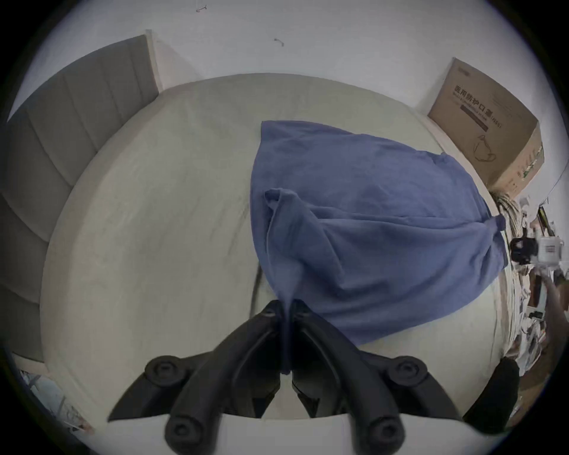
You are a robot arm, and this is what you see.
what's the real distance the surface at (x=338, y=94) to the surface at (x=402, y=279)
Use millimetres.
Answer:
583
From the camera, how far is the surface at (x=325, y=259) (millimetres)?
Answer:
152
Compare the surface at (x=262, y=248) with the surface at (x=220, y=330): which one is closer to the camera?
Answer:
surface at (x=220, y=330)
Tell me whether the surface at (x=298, y=281) is closer to the camera than the surface at (x=273, y=207). (yes/no)
Answer:
yes
Report the depth value at the surface at (x=338, y=94). Use millimetres.
Answer:
432
The surface at (x=402, y=279) is how far from the camera (millimetres)?
Answer:
156
